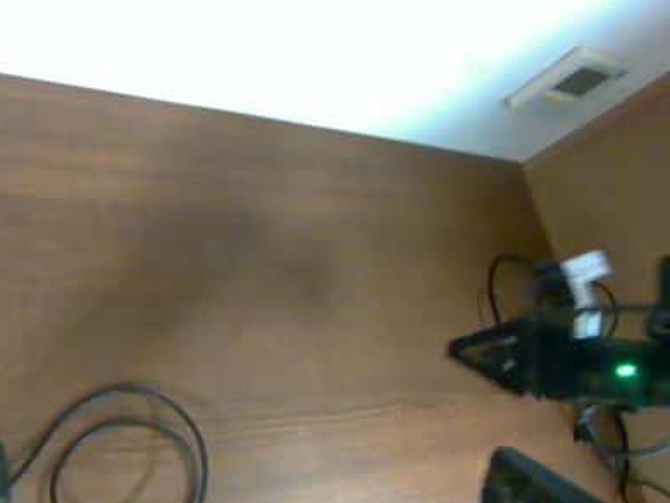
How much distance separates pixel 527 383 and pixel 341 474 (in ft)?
0.854

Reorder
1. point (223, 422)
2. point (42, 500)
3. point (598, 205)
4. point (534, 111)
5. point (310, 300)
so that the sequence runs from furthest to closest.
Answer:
point (598, 205)
point (534, 111)
point (310, 300)
point (223, 422)
point (42, 500)

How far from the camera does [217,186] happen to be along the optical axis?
2.276 ft

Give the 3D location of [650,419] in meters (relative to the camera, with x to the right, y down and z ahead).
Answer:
(0.504, 0.273, 0.965)

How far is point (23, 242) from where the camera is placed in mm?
520

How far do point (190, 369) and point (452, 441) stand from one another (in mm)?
379

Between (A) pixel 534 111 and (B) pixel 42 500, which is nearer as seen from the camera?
(B) pixel 42 500

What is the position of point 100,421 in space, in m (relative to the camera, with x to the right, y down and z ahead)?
(-0.221, 0.161, 0.498)

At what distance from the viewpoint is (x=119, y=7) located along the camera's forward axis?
547 mm

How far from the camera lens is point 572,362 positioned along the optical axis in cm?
48.8

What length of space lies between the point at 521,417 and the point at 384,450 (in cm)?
27.4

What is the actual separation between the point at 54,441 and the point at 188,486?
0.448 ft

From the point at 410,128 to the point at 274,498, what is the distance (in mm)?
605

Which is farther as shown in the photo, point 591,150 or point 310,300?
point 591,150

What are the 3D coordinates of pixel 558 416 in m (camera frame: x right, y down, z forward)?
(0.345, 0.258, 0.914)

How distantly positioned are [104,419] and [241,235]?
27.8 centimetres

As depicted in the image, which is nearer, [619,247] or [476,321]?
[476,321]

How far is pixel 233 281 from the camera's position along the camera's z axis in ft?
2.132

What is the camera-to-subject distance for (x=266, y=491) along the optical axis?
0.572 m

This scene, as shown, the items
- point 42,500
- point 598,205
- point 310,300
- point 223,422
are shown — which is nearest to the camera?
point 42,500

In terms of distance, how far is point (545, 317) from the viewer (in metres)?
0.497

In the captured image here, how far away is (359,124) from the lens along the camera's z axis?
875 mm

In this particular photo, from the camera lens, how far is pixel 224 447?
563mm
